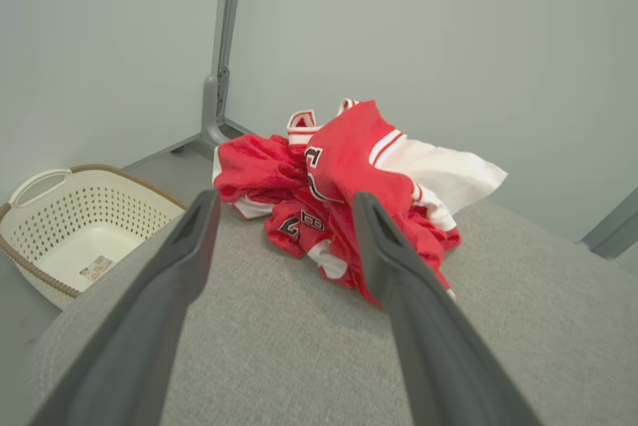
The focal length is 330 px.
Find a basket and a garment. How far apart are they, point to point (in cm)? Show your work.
Basket: pixel (74, 222), depth ≈ 68.4 cm
Garment: pixel (340, 189), depth ≈ 22.7 cm
Offset in the image plane ≈ 46.3 cm
Depth offset = 68.4 − 22.7 = 45.7 cm
Straight-line distance = √(offset in the image plane² + depth offset²) = √(46.3² + 45.7²) = 65.1 cm
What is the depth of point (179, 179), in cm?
92.9
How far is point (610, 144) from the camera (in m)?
0.58
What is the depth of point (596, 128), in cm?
57.9
